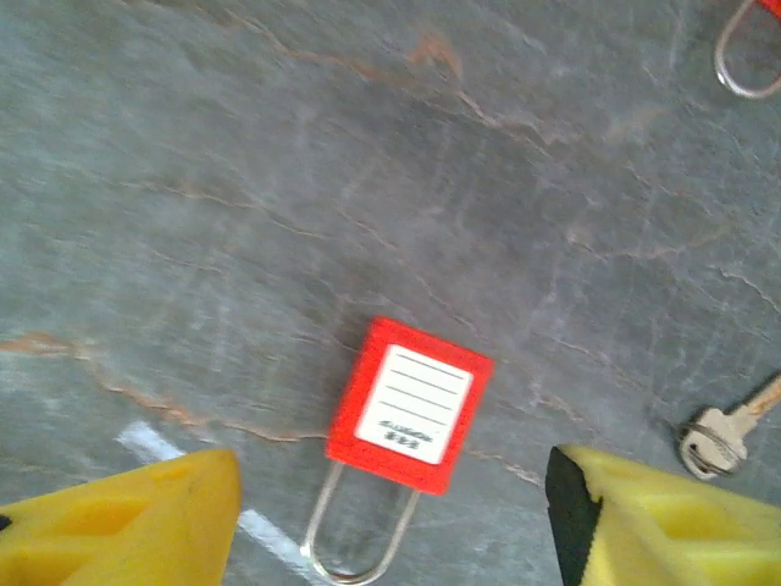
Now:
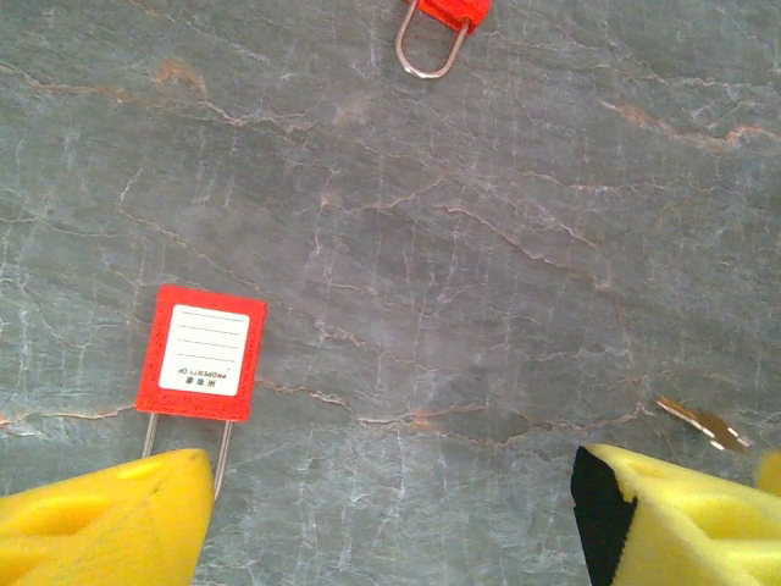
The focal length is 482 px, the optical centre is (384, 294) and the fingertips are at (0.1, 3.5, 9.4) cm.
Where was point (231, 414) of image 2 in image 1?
[428, 485]
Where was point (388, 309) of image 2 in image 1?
[619, 384]
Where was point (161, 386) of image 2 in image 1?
[359, 435]
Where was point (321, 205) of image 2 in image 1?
[568, 242]
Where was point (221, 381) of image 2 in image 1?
[426, 444]
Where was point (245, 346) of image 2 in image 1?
[460, 409]
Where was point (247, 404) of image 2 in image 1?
[446, 477]
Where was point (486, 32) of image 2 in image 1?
out of view
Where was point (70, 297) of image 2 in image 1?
[272, 300]
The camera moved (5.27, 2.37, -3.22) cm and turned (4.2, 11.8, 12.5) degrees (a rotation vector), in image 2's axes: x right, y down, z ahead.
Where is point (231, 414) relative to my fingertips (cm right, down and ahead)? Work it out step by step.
Same point in image 1: (428, 485)
Lens distortion: small
With the camera's turn undone = (428, 485) rotated by (-4.2, -11.8, -12.5) degrees = (374, 522)
Disparity in x = 374 − 231 = 143 px
Pixels from centre = 374 − 384 = -10 px
Depth = (focal length × move right − pixels from centre × move ahead) ÷ disparity = (482 × 5.27 − (-10) × (-3.22)) ÷ 143 = (2540.14 − 32.2) ÷ 143 = 2507.94 ÷ 143 = 17.5 cm
Right of the camera = (x − centre x) × depth ÷ focal length = (231 − 384) × 17.5 ÷ 482 = -5.6 cm
Down from the camera = (y − centre y) × depth ÷ focal length = (414 − 294) × 17.5 ÷ 482 = 4.4 cm
Offset = (right, down, depth) − fingertips = (-5.6, 4.4, 17.5) − (0.1, 3.5, 9.4) = (-5.7, 0.9, 8.1) cm
Would the fingertips close on that exact spot? no
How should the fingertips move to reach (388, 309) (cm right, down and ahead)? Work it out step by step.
Same point in image 1: (619, 384)
Lens distortion: small
With the camera's turn undone = (619, 384) rotated by (-4.2, -11.8, -12.5) degrees = (525, 373)
Disparity in x = 525 − 388 = 137 px
Pixels from centre = 525 − 384 = 141 px
Depth = (focal length × move right − pixels from centre × move ahead) ÷ disparity = (482 × 5.27 − 141 × (-3.22)) ÷ 137 = (2540.14 − (-454.02)) ÷ 137 = 2994.16 ÷ 137 = 21.9 cm
Right of the camera = (x − centre x) × depth ÷ focal length = (388 − 384) × 21.9 ÷ 482 = 0.2 cm
Down from the camera = (y − centre y) × depth ÷ focal length = (309 − 294) × 21.9 ÷ 482 = 0.7 cm
Offset = (right, down, depth) − fingertips = (0.2, 0.7, 21.9) − (0.1, 3.5, 9.4) = (0.1, -2.8, 12.5) cm
Would the fingertips close on that exact spot? no
